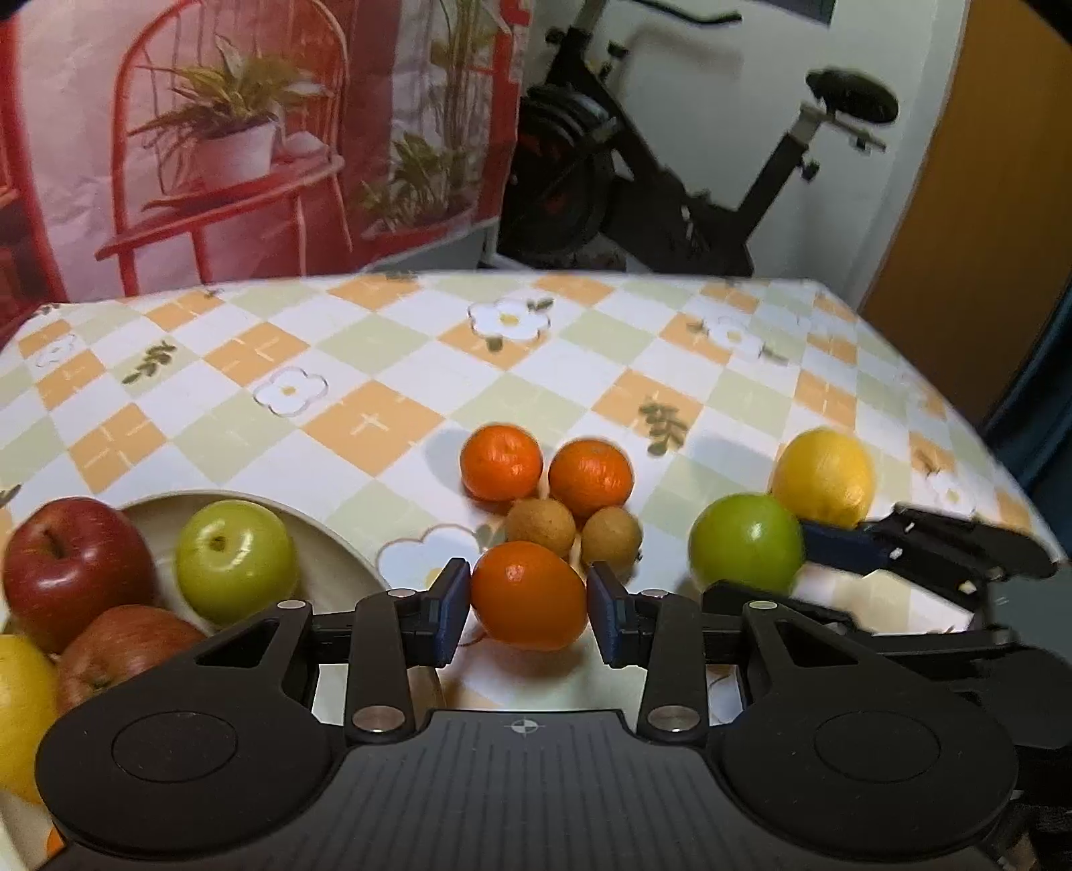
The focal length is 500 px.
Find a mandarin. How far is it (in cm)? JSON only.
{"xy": [526, 593], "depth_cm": 14.1}
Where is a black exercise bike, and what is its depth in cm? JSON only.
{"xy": [567, 195], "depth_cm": 117.3}
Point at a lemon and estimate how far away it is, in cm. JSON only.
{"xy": [824, 473], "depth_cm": 20.6}
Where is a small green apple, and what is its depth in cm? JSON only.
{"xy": [236, 557], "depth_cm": 14.3}
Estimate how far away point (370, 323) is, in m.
0.32
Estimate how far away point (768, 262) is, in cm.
123.5
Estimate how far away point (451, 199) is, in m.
1.03
